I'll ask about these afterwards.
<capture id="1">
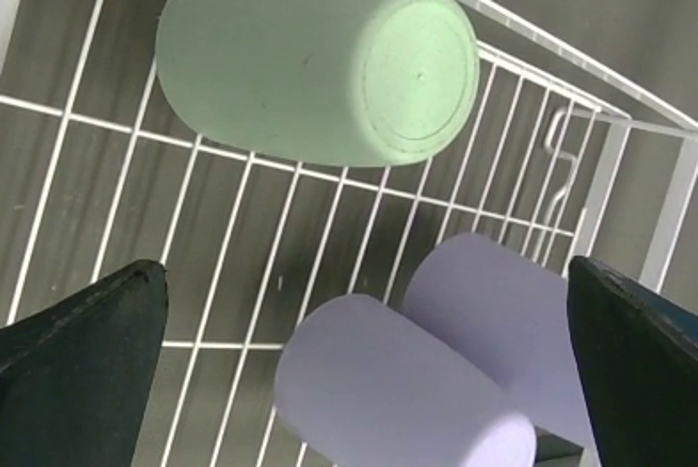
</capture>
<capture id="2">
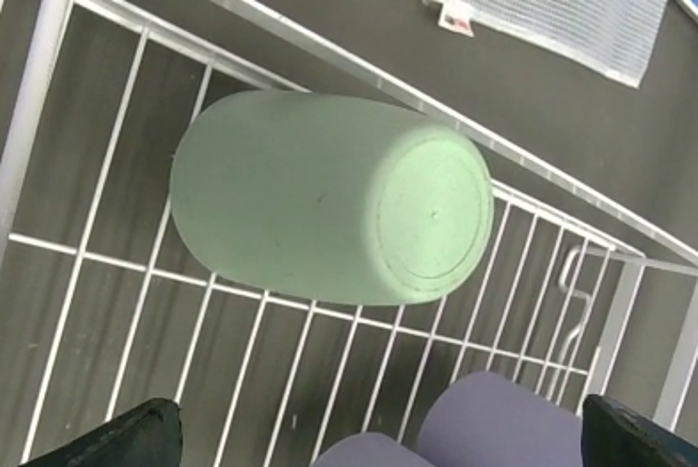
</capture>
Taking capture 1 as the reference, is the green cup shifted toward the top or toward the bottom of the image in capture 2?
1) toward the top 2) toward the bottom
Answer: 2)
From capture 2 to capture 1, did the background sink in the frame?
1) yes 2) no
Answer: 2)
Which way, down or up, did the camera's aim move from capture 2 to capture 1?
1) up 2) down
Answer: 2)
